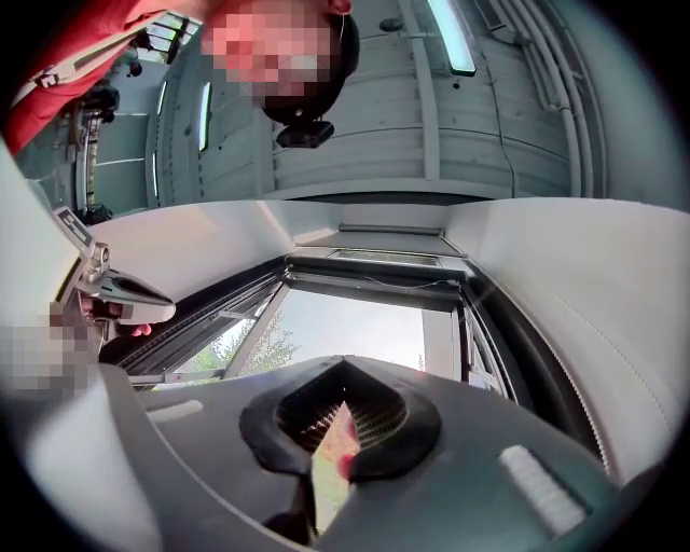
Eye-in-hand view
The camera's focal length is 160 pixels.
Query: How far is the spot at pixel <283, 298> from where the picture was taken? Reply in plain English.
Result: From where the picture was taken, the spot at pixel <283, 298> is about 25.9 in away.
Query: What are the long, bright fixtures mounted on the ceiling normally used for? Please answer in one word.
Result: Lighting
Query: Looking at this photo, what's the depth of the spot at pixel <399, 190>? Reply in plain English.
Result: The z-distance from the camera to the spot at pixel <399, 190> is 44.2 in.
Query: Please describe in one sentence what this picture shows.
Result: A fisheye view from a gripper-mounted camera shows a dark gripper in front of a window-like opening with pale sky and foliage beyond, while a person in a red top appears at the upper edge beneath an industrial-style ceiling.
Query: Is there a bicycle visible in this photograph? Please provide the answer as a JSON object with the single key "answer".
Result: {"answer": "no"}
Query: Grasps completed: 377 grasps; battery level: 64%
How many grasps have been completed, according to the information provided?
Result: 377 grasps
Query: How far away does the dark bar at <371, 284> sit from the point where this was shot? Reply in plain English.
Result: From where the picture was taken, the dark bar at <371, 284> is about 21.6 in away.
Query: Depth reading at the spot at pixel <303, 373>? Reply in plain English.
Result: From the viewpoint of this photo, the spot at pixel <303, 373> is 3.2 in away.
